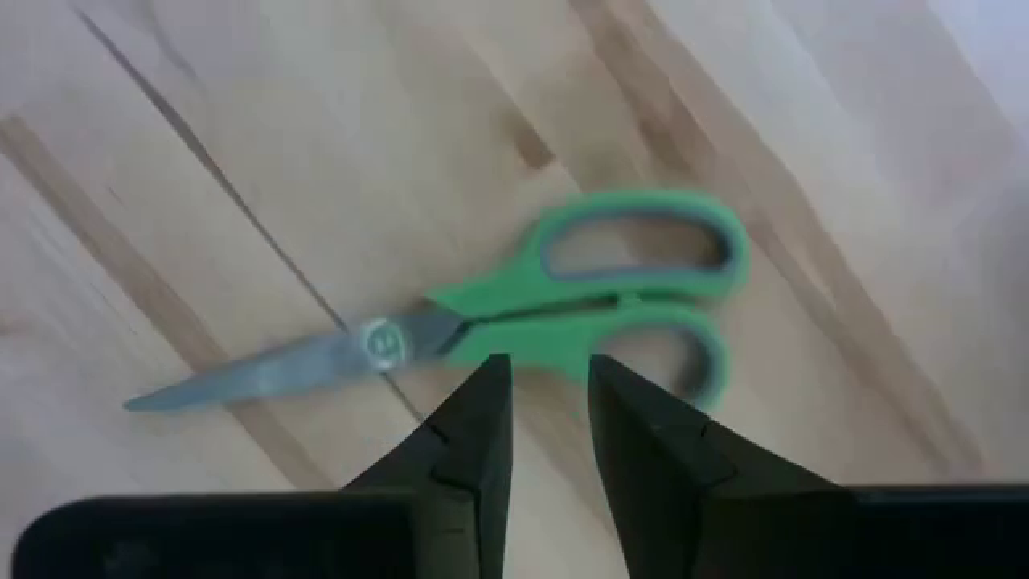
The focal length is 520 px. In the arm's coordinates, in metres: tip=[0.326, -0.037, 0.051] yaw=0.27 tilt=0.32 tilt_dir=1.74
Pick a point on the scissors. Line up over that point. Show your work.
Scissors: pixel (516, 314)
Spot straight below the gripper: (539, 336)
Error right in the image ~ -0.006 m
Error up in the image ~ 0.007 m
Image right, in the arm's axes = (cos(yaw), sin(yaw)) = (cos(0.27), sin(0.27)) = (0.964, 0.267)
Image up, in the arm's axes = (-sin(yaw), cos(yaw)) = (-0.267, 0.964)
Move = error right * image right + error up * image up = -0.006 * (0.964, 0.267) + 0.007 * (-0.267, 0.964) = (-0.008, 0.005) m
Target = tip + move = (0.326, -0.037) + (-0.008, 0.005) = (0.318, -0.032) m
Length of the move = sqrt((-0.008)**2 + 0.005**2) = 0.009 m
Lined up to begin with (within 0.02 m)? 0.009 < 0.02, so yes
